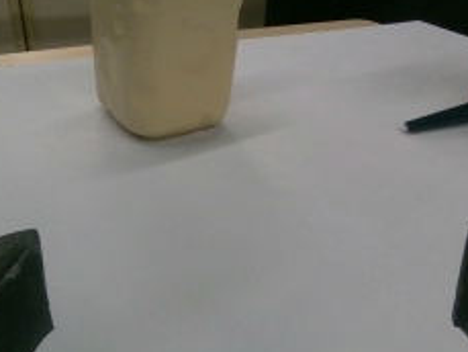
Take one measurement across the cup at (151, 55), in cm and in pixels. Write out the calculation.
True size ≈ 9.6 cm
Edges: (95, 55), (236, 55)
Size in pixels = 236 - 95 = 141 px
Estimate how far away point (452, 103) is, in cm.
41.6
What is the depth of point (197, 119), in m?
0.312
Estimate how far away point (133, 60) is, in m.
0.270
